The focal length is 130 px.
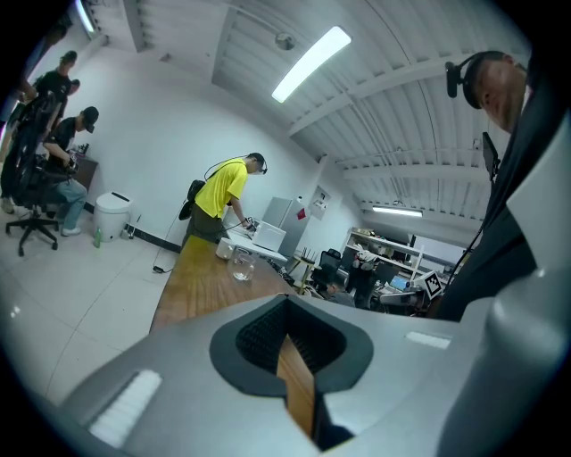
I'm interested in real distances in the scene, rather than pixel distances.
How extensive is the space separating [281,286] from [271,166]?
6.880ft

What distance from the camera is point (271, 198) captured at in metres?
2.352

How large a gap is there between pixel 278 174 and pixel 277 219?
0.898 metres

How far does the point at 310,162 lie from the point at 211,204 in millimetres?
2273

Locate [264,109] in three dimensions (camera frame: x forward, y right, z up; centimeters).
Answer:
(197.4, -37.6, 214.6)

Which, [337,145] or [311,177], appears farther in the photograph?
[311,177]

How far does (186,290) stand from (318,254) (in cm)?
299.0

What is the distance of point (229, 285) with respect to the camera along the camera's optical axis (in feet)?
1.563

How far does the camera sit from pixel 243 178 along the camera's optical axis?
120.6 cm

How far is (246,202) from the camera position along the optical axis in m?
2.143

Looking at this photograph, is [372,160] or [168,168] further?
[372,160]

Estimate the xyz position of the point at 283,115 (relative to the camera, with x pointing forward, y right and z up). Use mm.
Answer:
(2067, -36, 2061)

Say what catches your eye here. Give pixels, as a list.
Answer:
- glass (240,263)

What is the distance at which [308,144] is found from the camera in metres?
2.564

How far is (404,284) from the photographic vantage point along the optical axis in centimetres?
179.9

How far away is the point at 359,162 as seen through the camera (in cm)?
243.3

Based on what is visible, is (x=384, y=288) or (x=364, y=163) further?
(x=364, y=163)

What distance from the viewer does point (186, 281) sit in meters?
0.359
